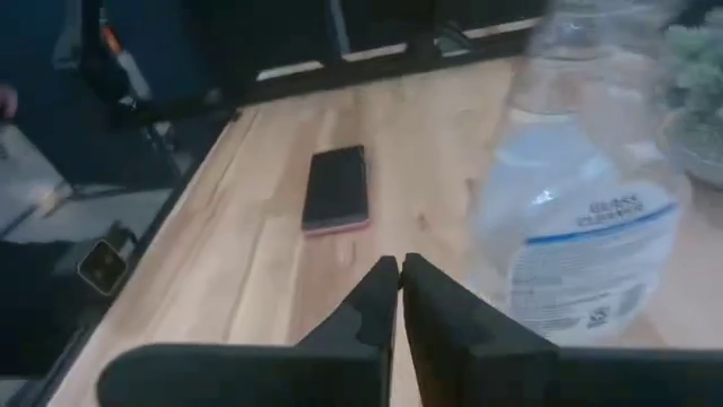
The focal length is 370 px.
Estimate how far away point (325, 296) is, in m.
0.31
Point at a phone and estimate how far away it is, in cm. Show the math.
Location: (337, 193)
Edge pixels: (307, 192), (368, 188)
Span in the image = √((368 − 307)² + (192 − 188)²) = 61 px
Real span ≈ 7.3 cm
Depth = focal length × real span ÷ span in the image = 370 × 7.3 ÷ 61 = 44.3 cm
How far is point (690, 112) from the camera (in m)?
0.29
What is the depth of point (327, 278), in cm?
32.7
